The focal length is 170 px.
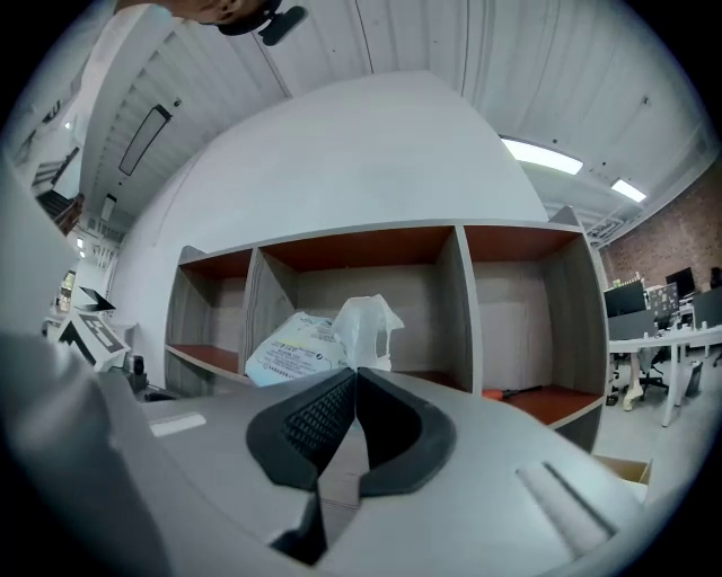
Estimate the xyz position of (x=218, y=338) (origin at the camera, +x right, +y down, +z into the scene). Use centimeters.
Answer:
(-39.2, 14.3, 37.8)

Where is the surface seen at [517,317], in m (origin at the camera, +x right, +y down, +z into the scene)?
(0.304, 0.060, 0.260)

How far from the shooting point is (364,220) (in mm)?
379

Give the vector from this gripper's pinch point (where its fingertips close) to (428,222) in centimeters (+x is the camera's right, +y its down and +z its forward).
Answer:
(9.4, -13.6, 9.8)

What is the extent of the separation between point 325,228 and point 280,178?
310 millimetres

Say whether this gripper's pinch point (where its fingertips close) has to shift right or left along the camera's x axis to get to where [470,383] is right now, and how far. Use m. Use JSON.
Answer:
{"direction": "right", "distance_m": 0.127}

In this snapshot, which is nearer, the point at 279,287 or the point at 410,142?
the point at 279,287

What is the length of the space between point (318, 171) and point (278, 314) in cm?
43.9

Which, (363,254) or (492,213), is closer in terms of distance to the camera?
(363,254)

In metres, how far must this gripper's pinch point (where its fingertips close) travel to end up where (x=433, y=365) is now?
0.233

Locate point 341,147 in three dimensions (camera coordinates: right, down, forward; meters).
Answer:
(-0.066, -0.471, 0.478)

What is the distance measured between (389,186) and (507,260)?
0.321m

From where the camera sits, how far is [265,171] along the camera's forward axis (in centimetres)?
52.8

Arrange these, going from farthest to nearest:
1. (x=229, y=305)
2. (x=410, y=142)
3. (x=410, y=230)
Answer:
(x=410, y=142), (x=229, y=305), (x=410, y=230)

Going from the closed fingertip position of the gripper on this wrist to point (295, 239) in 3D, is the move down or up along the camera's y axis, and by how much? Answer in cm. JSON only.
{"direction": "up", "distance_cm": 12.3}

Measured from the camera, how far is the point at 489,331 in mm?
268

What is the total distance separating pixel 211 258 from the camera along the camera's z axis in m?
0.284

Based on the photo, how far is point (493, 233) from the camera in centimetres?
20.3

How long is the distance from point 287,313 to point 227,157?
1.099 metres

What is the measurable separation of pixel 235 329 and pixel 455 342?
481 millimetres

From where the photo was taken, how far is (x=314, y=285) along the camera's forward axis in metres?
0.358

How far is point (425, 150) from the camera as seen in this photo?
0.409 metres

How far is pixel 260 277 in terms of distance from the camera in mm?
257

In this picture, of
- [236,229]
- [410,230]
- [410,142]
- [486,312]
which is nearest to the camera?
[410,230]

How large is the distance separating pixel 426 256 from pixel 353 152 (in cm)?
42.9

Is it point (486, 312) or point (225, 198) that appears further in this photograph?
point (225, 198)

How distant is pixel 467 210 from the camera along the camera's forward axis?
33.7 centimetres
